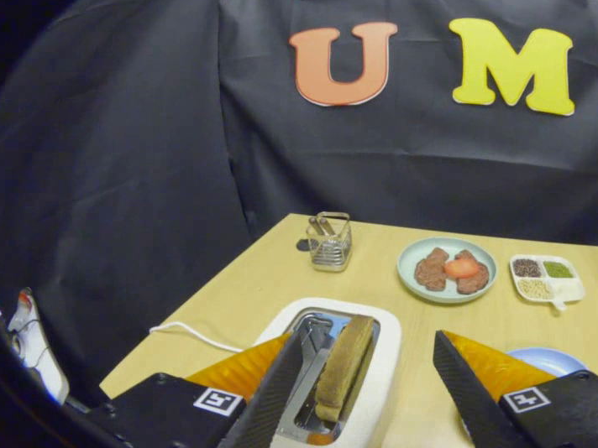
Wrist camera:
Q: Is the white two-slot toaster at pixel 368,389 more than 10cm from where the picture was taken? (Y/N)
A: Y.
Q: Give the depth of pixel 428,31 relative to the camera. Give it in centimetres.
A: 47.8cm.
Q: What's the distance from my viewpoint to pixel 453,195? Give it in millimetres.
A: 653mm.
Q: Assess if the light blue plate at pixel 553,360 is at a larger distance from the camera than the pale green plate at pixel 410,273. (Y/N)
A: N.
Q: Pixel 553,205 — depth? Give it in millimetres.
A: 502mm.
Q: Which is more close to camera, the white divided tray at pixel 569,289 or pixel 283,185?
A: The white divided tray at pixel 569,289.
